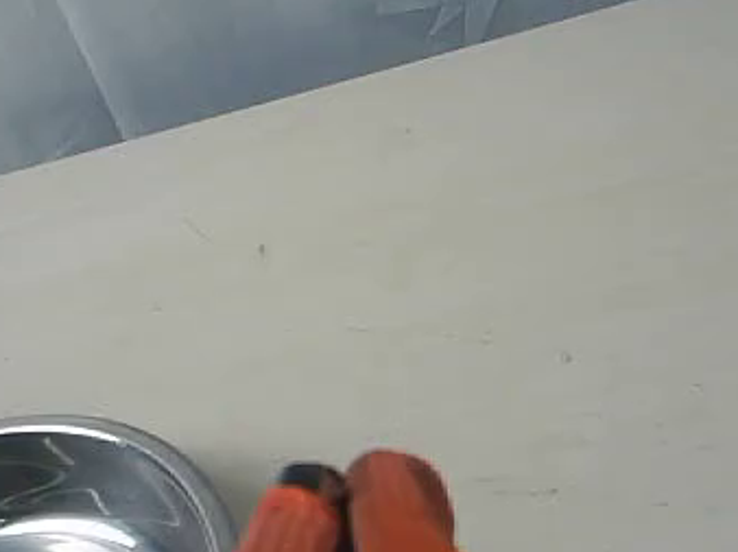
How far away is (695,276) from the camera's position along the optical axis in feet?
1.359

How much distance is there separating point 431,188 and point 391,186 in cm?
2.3

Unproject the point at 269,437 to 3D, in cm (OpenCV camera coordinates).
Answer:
(-3.8, 6.1, 40.9)

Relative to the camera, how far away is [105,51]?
27.80 inches

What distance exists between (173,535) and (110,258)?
0.233 meters

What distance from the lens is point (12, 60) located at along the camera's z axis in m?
0.707

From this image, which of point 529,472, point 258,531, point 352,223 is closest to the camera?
point 258,531

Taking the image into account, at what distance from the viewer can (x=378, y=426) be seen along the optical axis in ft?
1.304

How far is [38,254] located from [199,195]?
0.094 metres

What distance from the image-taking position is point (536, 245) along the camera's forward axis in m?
0.459

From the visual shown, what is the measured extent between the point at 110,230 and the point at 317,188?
0.395 feet

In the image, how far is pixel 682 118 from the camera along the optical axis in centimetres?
50.6

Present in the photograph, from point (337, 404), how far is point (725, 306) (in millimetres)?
148

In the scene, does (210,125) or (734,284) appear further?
(210,125)

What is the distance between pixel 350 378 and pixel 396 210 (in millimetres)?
117

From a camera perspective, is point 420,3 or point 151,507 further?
point 420,3

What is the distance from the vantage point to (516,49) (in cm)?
61.9

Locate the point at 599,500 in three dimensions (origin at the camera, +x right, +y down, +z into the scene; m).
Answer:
(0.072, 0.070, 0.341)

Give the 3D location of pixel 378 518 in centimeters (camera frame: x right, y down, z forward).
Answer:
(0.1, 2.3, 10.1)

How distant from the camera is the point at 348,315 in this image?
45.9 centimetres

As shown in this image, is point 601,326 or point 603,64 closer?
point 601,326

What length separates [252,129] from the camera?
2.093 feet

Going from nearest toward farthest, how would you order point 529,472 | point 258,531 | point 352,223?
point 258,531, point 529,472, point 352,223
